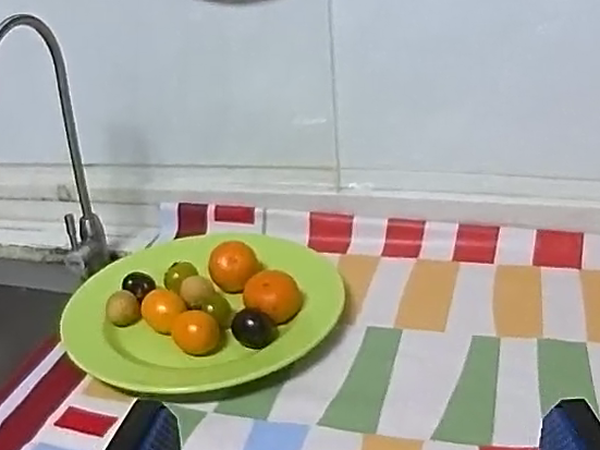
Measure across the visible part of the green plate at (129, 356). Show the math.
True size ≈ 21.7 cm
Edges: (61, 336), (346, 293)
Apparent size = sqrt((346 - 61)^2 + (336 - 293)^2) = 288 px
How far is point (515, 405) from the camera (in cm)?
40.6
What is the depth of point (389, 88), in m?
0.58
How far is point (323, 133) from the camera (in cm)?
60.8
